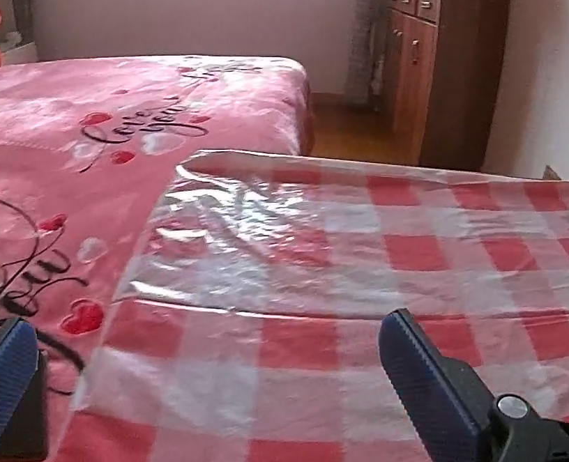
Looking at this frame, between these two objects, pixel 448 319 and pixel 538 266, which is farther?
pixel 538 266

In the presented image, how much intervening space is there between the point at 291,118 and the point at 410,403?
1.006 metres

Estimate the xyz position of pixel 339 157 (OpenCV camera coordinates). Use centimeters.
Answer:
(25.8, -33.7, 195.4)

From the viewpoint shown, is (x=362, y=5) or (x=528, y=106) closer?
(x=528, y=106)

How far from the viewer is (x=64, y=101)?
106.1 centimetres

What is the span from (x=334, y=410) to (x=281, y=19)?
99.52 inches

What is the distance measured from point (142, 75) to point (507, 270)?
133.1cm

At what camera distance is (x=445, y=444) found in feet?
0.261

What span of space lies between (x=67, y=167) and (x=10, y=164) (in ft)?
0.483

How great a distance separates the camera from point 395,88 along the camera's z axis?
203.0cm

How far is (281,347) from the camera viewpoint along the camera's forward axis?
29.6 centimetres

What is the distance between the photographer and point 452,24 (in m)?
1.370

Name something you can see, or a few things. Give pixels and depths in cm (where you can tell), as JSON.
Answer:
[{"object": "dark phone", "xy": [24, 412]}, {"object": "table", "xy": [284, 447], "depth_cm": 23.2}, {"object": "wooden dresser", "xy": [444, 64], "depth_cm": 145.9}, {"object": "pink bed", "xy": [45, 162], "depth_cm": 73.6}]

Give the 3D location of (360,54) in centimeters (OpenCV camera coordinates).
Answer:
(48.6, -104.1, 239.8)

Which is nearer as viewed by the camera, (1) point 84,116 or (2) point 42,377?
(2) point 42,377

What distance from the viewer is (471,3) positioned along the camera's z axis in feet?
4.319

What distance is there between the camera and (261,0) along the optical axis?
2311mm

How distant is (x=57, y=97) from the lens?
1091 millimetres
